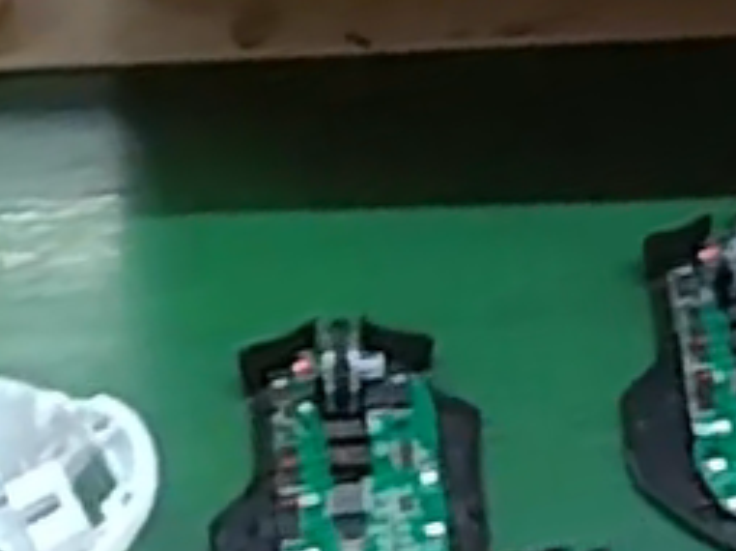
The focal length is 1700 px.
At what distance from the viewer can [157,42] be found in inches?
24.30

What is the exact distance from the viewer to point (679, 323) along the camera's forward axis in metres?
0.51

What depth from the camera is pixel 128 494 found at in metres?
0.44

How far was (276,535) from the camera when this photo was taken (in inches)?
18.29

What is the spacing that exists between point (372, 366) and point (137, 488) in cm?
8.1

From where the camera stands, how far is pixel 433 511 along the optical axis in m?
0.47

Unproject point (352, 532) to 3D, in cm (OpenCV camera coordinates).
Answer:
(-0.4, 7.0, 46.4)

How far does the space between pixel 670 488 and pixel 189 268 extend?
177mm

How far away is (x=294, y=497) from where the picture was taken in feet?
1.55

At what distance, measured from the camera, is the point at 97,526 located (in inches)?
17.53

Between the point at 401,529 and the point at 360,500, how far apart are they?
15 millimetres

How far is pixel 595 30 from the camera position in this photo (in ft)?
1.98

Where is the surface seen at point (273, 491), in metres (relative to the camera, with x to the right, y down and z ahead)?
(-0.026, 0.060, 0.474)

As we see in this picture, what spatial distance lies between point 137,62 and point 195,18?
0.03m

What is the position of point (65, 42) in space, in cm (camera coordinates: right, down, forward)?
(-10.7, -8.2, 61.6)

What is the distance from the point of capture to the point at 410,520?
46.7 cm
